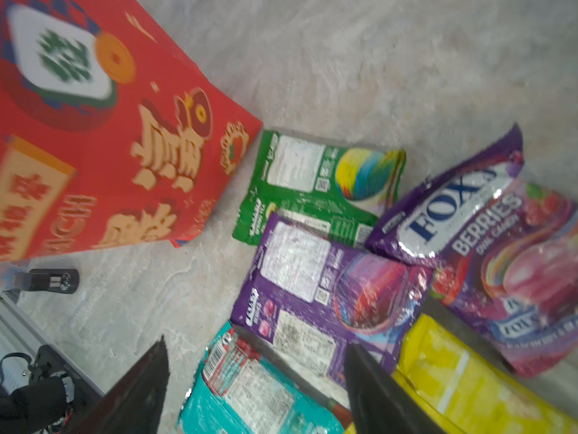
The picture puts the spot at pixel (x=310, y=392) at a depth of 25.9 cm.
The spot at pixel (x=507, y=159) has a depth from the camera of 20.7 cm.
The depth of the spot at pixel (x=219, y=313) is 30.1 cm.
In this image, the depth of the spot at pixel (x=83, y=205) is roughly 14.5 cm.
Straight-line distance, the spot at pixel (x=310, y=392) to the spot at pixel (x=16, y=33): 33.4 cm.
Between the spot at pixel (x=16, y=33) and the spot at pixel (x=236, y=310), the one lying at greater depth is the spot at pixel (x=236, y=310).
